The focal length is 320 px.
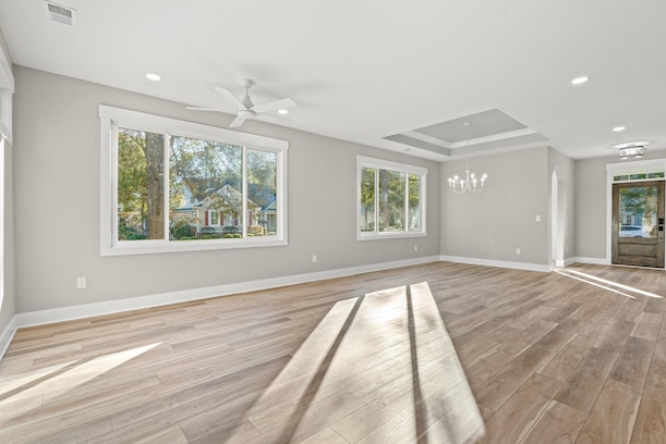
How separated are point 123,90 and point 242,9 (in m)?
2.39

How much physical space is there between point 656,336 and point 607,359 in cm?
104

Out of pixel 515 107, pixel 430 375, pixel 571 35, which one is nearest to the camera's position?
pixel 430 375

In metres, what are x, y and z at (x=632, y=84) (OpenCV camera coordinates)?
(3.54, -1.63, 3.75)

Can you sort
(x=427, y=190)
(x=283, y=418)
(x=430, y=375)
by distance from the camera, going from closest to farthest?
(x=283, y=418) < (x=430, y=375) < (x=427, y=190)

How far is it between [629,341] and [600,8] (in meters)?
2.93

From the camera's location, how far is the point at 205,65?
3.38 metres

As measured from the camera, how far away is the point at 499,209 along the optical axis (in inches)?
303

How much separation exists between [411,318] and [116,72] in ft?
14.2

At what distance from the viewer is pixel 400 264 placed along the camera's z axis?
754 centimetres

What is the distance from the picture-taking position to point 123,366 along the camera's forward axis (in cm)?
252

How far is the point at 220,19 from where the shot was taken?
8.59ft

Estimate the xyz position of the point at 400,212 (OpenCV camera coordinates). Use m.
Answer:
(1.68, -0.23, 7.86)

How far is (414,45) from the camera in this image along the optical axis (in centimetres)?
298

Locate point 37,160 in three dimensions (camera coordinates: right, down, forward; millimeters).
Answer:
(-3200, -666, 3436)

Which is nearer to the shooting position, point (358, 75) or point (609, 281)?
point (358, 75)

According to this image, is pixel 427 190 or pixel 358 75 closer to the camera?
pixel 358 75

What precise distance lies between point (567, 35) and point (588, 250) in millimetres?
7613

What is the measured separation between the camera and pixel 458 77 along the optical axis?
143 inches

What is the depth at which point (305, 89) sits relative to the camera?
13.2 ft

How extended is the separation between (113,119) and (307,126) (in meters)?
2.83

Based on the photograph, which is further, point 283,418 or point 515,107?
point 515,107

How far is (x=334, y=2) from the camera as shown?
2408 millimetres
